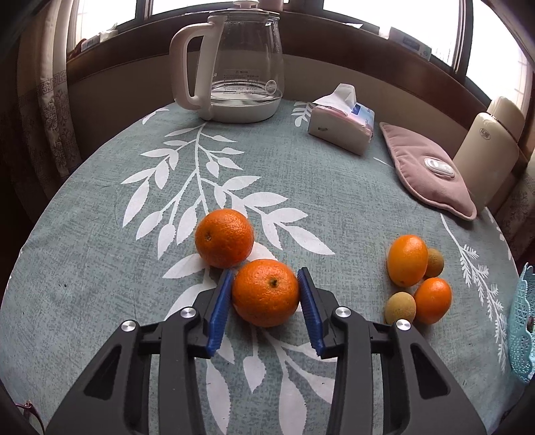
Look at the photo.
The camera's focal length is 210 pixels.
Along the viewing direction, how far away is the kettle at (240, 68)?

around 24.8 cm

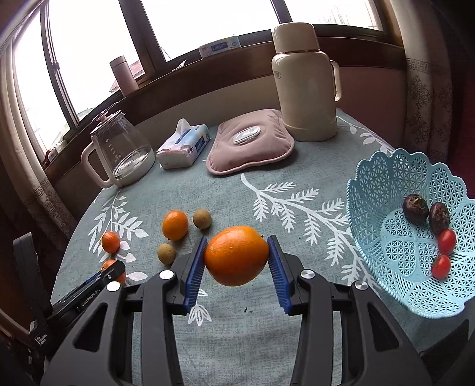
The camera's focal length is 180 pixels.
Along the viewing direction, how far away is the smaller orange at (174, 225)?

around 23.8 cm

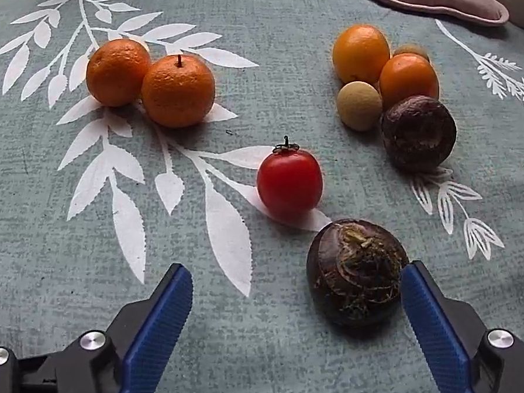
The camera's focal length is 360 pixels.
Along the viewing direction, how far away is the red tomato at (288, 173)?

around 14.8 cm

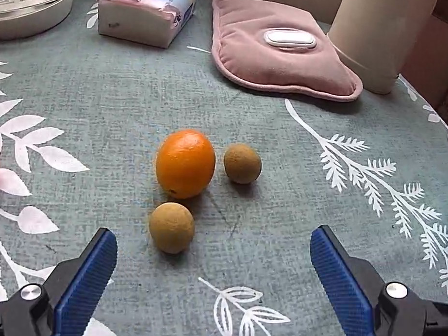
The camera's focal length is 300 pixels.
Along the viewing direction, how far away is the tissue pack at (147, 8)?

around 29.1 cm

